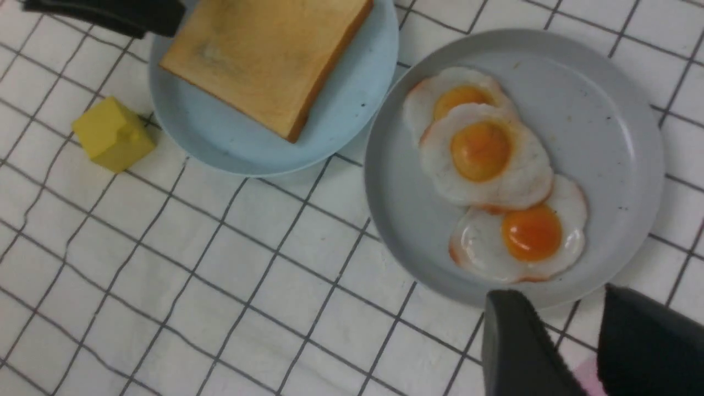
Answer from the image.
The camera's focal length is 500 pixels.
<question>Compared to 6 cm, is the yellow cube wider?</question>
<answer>nope</answer>
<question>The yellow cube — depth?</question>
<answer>35.3 cm</answer>
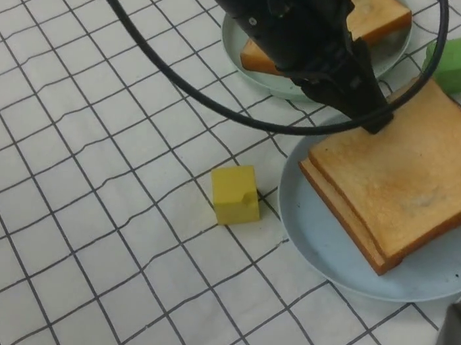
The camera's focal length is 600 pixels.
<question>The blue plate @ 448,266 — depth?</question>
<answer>45.6 cm</answer>
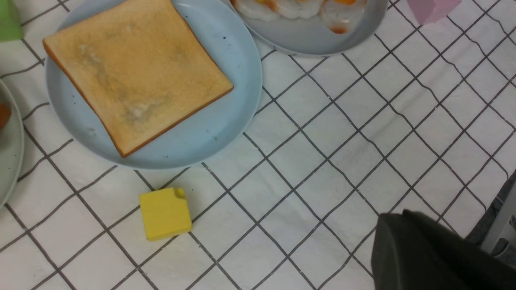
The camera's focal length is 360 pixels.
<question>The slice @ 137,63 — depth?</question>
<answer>31.9 cm</answer>
